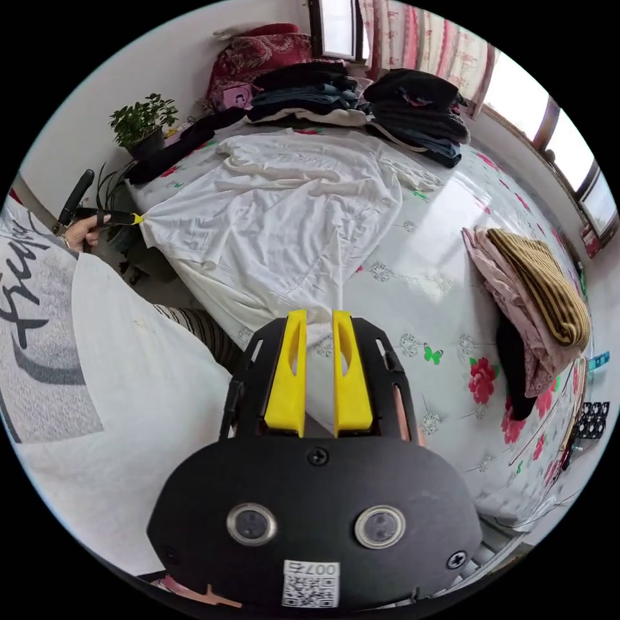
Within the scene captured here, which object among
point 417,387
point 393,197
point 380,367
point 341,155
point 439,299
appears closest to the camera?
point 380,367

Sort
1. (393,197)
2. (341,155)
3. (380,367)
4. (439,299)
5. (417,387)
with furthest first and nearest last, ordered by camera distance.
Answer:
(341,155), (393,197), (439,299), (417,387), (380,367)

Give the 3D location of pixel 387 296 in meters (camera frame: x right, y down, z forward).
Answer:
(0.114, -0.030, 0.254)

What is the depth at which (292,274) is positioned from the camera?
0.862 feet

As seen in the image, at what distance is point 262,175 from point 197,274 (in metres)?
0.290

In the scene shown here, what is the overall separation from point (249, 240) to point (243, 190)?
16.9 centimetres

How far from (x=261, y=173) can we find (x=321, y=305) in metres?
0.382

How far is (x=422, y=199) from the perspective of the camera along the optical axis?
1.079ft

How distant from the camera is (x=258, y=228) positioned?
11.49 inches

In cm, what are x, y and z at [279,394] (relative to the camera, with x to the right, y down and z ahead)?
(-1.3, 3.1, 6.8)

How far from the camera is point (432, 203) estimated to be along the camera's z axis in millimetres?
328

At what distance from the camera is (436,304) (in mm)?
252

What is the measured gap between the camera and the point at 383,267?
10.59 inches

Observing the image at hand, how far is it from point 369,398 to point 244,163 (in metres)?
0.584

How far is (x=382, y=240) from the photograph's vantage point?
285 millimetres

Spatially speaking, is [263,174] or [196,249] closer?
[196,249]

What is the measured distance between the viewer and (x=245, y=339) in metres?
0.254

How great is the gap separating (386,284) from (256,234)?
0.232m

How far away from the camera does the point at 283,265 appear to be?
0.877 feet

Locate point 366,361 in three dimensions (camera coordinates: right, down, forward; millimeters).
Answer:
(25, 20, 80)

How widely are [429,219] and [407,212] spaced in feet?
0.180

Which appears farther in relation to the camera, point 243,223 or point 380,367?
point 243,223
